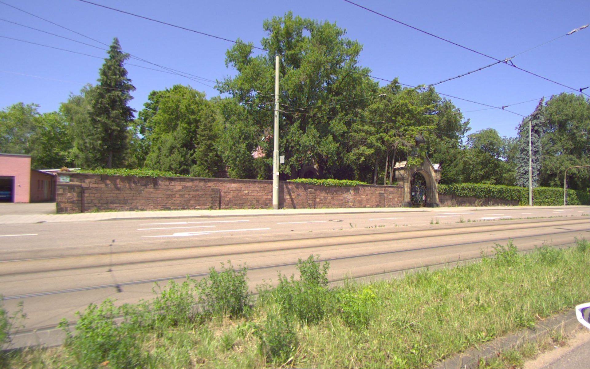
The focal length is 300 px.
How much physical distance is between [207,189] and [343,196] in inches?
430

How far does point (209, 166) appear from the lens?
43.8 m

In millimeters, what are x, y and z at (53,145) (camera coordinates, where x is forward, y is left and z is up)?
(76118, 61250, 9966)

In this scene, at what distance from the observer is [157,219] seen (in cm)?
1367

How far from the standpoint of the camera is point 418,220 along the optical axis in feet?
55.0

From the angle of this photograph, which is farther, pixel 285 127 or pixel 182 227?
pixel 285 127

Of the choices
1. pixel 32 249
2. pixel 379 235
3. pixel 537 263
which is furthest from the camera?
pixel 379 235

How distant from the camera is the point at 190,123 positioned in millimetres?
44217

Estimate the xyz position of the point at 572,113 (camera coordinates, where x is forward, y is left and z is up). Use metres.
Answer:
(48.84, -44.44, 11.31)

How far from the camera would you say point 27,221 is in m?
12.3

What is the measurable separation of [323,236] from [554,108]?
57.6 m

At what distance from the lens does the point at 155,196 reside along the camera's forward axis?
58.5 ft

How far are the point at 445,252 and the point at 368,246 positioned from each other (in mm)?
1914

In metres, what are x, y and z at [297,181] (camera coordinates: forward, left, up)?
(22.66, 0.00, 0.35)

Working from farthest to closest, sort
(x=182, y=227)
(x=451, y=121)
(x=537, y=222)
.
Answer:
(x=451, y=121) → (x=537, y=222) → (x=182, y=227)

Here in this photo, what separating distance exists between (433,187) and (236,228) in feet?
79.9

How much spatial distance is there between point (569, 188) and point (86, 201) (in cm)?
6125

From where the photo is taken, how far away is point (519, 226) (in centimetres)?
1394

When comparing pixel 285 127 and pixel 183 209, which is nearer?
pixel 183 209

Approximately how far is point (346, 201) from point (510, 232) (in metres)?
13.8

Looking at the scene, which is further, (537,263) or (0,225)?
(0,225)

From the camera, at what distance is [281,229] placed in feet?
39.7

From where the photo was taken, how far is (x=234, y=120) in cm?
3101
